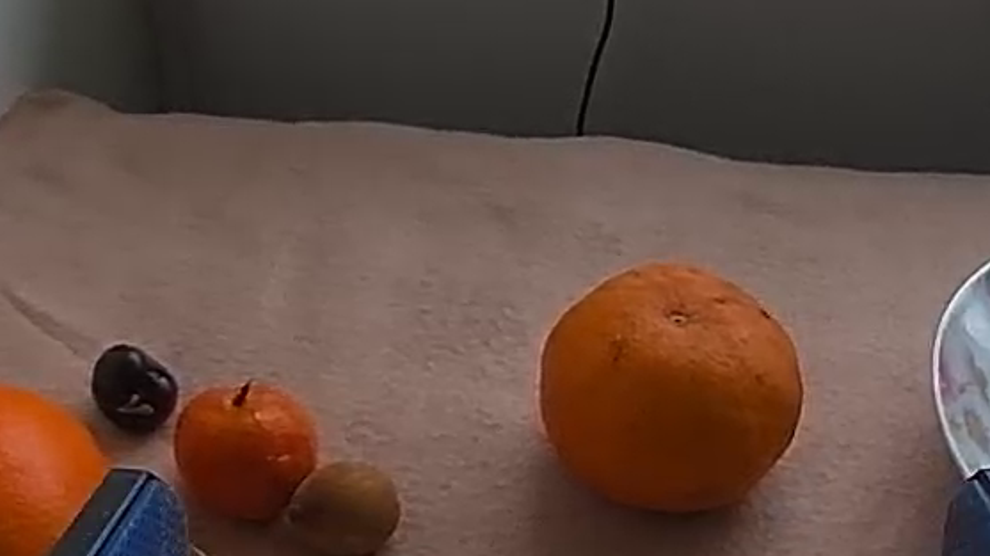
Between the large rough orange seen at 672,388 and the mandarin, which one is actually smaller?
=> mandarin
To place the mandarin at the large rough orange seen at 672,388, which direction across the image would it travel, left or right?
=> right
